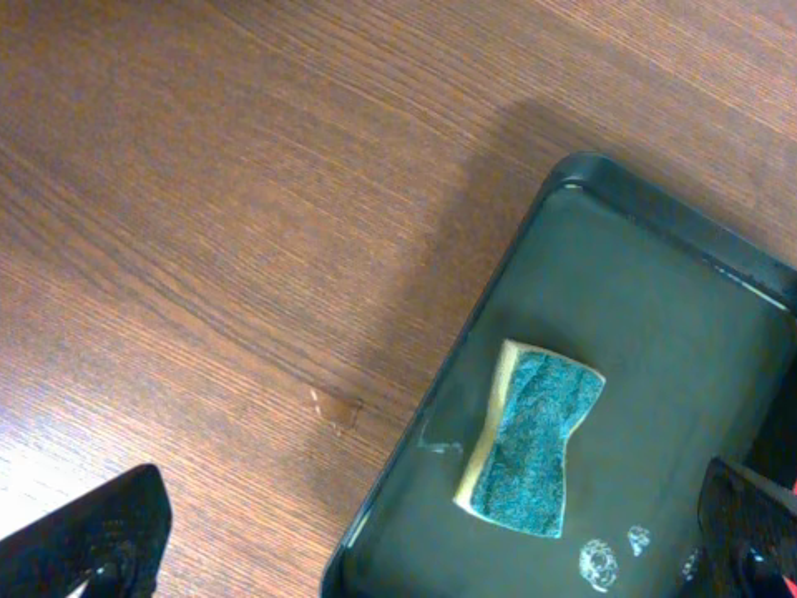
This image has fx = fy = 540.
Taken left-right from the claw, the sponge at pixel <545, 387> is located 5.5cm to the right.
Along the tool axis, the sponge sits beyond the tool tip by 15.9cm.
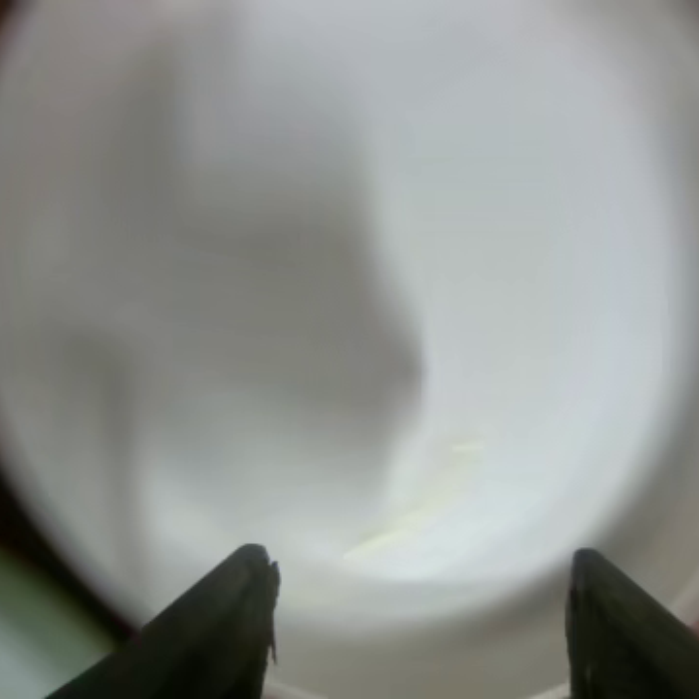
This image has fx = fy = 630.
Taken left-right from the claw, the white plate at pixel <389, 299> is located 0.6cm to the left.
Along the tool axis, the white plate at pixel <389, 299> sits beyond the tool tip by 6.4cm.
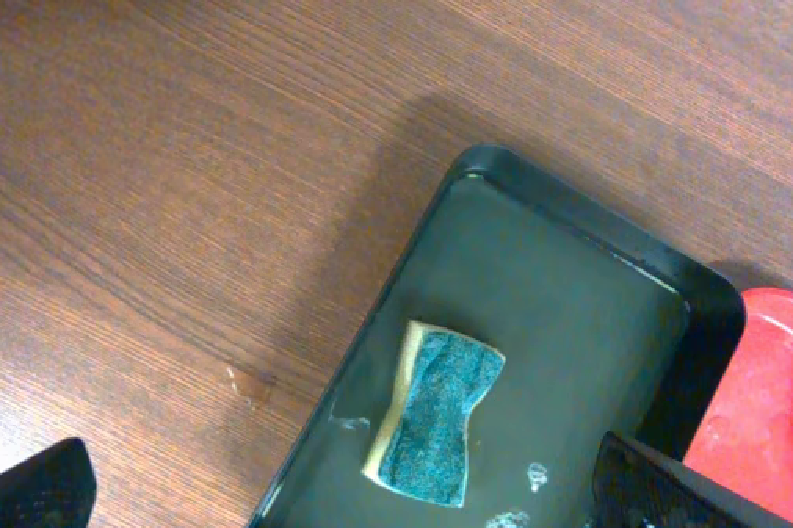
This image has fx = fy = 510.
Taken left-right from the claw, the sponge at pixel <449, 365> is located 5.5cm to the right.
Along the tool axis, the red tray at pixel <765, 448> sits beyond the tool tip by 16.7cm.
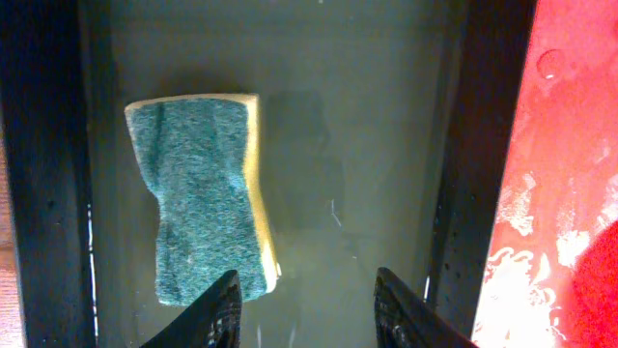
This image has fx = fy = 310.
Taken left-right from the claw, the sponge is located 4.6cm to the left.
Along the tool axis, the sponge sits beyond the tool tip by 5.1cm.
